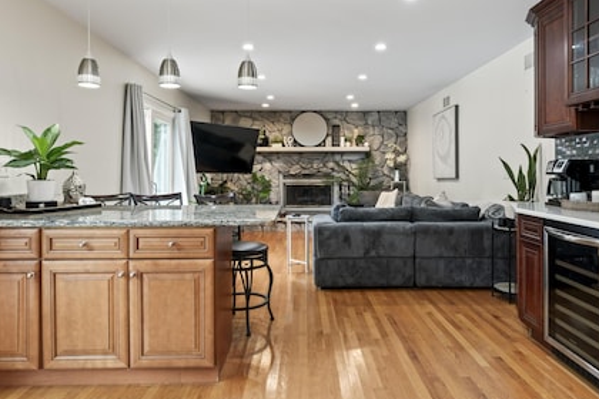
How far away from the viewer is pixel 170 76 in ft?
9.83

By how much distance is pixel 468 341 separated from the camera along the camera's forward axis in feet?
10.4

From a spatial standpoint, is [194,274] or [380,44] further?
[380,44]

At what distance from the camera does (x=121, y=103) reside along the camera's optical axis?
16.9ft

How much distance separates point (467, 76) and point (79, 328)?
17.9 ft

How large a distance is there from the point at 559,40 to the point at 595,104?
1.86ft

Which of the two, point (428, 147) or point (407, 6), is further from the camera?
point (428, 147)

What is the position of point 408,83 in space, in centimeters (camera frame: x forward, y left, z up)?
(674, -161, 171)

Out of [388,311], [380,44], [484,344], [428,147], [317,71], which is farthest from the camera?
[428,147]

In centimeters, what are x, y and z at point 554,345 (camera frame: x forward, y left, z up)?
(282, -155, -88)

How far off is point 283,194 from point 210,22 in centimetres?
605

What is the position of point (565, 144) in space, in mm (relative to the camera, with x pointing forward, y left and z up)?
(3831, -2242, 464)

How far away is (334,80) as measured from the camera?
6.52 m

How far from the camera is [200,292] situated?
8.41 ft

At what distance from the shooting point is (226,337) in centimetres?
294

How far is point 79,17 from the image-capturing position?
3.93 metres

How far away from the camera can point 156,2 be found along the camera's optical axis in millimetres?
3512

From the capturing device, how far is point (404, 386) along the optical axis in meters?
2.52

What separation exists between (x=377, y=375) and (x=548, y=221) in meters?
1.41

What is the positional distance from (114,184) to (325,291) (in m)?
2.47

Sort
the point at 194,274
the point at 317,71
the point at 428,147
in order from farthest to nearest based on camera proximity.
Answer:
the point at 428,147 → the point at 317,71 → the point at 194,274

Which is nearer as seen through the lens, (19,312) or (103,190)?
(19,312)

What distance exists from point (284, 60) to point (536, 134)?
2903 mm
